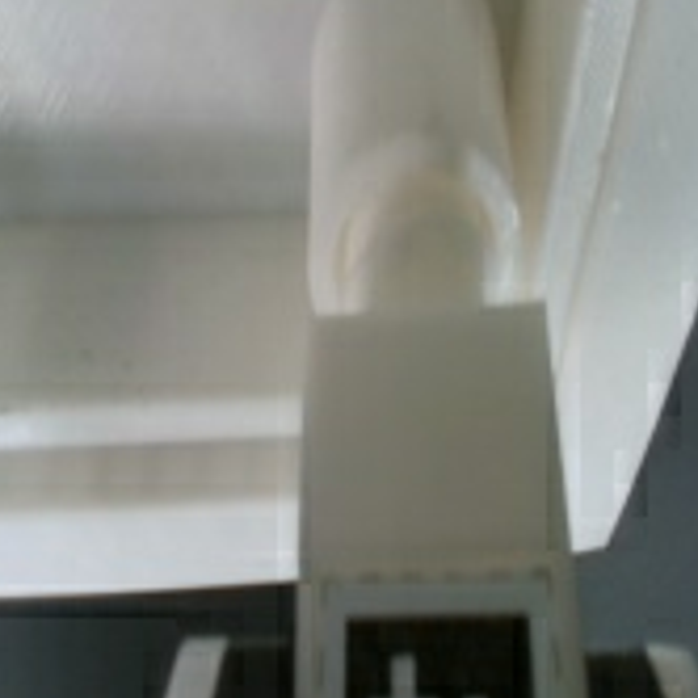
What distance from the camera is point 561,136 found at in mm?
94

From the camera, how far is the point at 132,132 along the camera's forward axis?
0.12 meters

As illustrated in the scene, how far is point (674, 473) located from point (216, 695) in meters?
0.15

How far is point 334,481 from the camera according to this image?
0.235 ft

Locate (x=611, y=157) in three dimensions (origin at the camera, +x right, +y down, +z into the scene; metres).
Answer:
(0.038, -0.015, 0.093)

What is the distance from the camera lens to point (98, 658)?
23.3 cm

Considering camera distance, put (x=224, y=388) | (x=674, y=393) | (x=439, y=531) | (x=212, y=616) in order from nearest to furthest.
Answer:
(x=439, y=531) → (x=224, y=388) → (x=674, y=393) → (x=212, y=616)

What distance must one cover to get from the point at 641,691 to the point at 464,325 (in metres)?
0.03

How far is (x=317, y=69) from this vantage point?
4.34 inches

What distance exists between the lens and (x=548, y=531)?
6.9 centimetres

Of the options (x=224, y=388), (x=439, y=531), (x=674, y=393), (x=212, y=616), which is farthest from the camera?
(x=212, y=616)

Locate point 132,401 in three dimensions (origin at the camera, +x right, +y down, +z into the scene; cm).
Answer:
(-3.9, 0.5, 12.3)

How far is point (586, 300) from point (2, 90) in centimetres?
10.3

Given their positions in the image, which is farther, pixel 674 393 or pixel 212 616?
pixel 212 616

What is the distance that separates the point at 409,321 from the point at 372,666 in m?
0.02

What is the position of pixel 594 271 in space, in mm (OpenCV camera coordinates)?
(39, -7, 104)

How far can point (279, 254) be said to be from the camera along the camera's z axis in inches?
5.17

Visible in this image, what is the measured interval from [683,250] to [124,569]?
111mm

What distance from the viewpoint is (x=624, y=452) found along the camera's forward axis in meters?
0.13

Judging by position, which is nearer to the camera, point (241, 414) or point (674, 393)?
point (241, 414)

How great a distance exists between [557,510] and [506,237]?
0.03 meters

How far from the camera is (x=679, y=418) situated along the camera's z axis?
17.3cm
